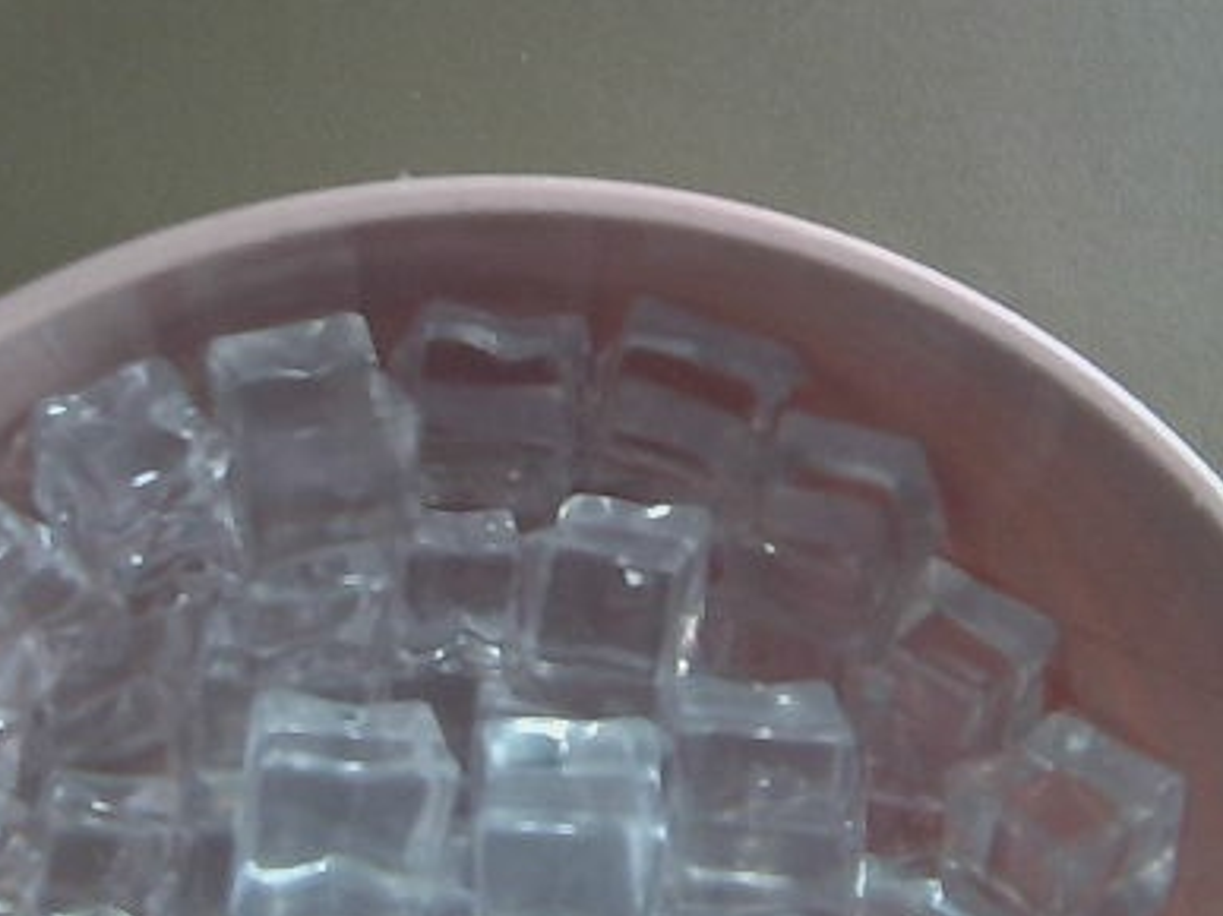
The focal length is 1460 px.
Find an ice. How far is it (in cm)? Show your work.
Location: (1066, 822)
Edge pixels: (982, 762), (1151, 915)
Apparent size = √((1151 − 982)² + (915 − 762)²) = 228 px
Real size ≈ 2.8 cm
Depth = focal length × real size / apparent size = 1460 × 2.8 / 228 = 17.9 cm
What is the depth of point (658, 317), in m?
0.185
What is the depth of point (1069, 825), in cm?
18.9
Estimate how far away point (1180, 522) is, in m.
0.151
